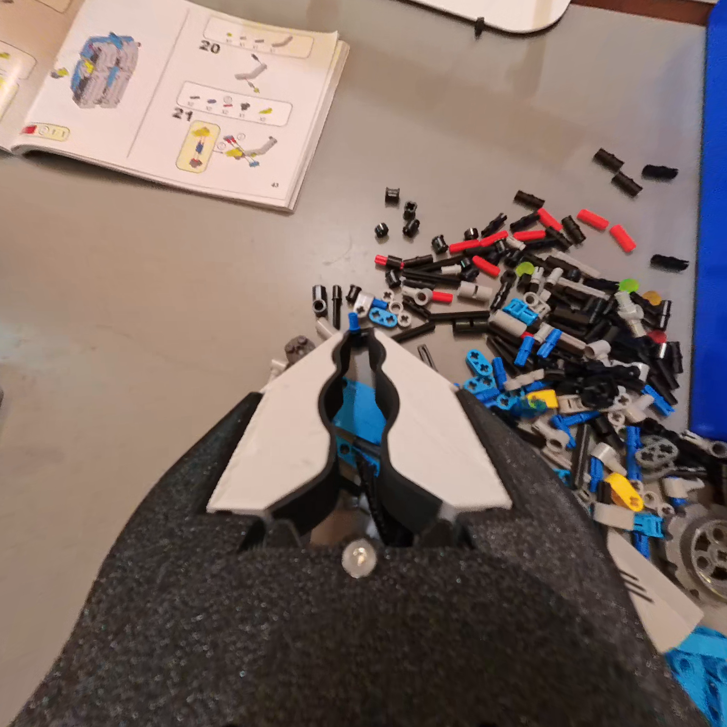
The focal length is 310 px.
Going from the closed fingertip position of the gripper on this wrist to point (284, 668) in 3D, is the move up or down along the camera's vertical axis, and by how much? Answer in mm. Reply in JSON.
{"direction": "down", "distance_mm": 55}

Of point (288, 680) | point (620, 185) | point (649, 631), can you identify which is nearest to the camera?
point (288, 680)

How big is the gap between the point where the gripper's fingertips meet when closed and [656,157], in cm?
20.0

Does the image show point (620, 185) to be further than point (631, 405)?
Yes

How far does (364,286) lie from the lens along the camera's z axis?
0.553 ft

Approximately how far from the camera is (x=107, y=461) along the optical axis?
0.155m

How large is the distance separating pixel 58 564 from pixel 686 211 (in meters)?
0.372

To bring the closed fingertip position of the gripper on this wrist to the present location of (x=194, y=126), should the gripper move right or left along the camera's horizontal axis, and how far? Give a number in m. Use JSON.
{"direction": "left", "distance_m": 0.103}

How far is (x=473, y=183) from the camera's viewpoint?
0.584 ft

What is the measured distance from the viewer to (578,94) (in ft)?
0.611

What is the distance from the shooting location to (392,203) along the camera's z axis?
0.178 m

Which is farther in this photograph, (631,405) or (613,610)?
(631,405)

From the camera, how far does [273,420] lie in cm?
8.4

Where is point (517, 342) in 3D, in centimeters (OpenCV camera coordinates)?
(7.8, -1.1, 15.5)

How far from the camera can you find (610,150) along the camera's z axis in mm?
178

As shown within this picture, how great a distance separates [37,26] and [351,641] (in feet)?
1.204

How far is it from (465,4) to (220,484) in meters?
0.307

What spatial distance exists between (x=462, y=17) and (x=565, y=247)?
17.5cm

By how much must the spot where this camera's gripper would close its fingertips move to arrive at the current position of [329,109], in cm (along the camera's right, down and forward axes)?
(-2.1, -14.4, 3.9)

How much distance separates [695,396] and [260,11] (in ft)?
1.149

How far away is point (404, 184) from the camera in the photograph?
17.9 cm

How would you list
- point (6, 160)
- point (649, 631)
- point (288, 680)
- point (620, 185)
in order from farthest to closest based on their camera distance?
point (6, 160) > point (620, 185) > point (649, 631) > point (288, 680)

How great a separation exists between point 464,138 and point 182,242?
179mm

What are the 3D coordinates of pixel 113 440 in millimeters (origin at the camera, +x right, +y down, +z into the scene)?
(-129, 40, 157)

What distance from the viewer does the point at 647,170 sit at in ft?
0.558

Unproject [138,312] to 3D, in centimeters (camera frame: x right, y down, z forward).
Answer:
(-12.6, -2.8, 17.0)
